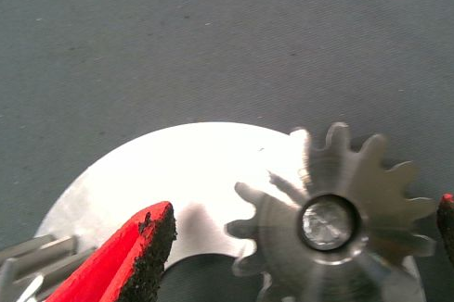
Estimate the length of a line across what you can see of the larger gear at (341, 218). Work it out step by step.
True size ≈ 4.7 cm
Opposite edges: (258, 296), (401, 163)
Size in pixels = √((401 − 258)² + (296 − 163)²) = 195 px
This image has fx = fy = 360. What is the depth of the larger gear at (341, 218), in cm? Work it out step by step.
Distance from the camera = focal length × true size ÷ size in pixels = 360 × 4.7 ÷ 195 = 8.7 cm
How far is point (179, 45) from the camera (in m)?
0.13
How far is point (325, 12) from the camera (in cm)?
12.9
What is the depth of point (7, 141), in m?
0.13
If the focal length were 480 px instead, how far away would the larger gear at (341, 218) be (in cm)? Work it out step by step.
Distance from the camera = focal length × true size ÷ size in pixels = 480 × 4.7 ÷ 195 = 11.6 cm
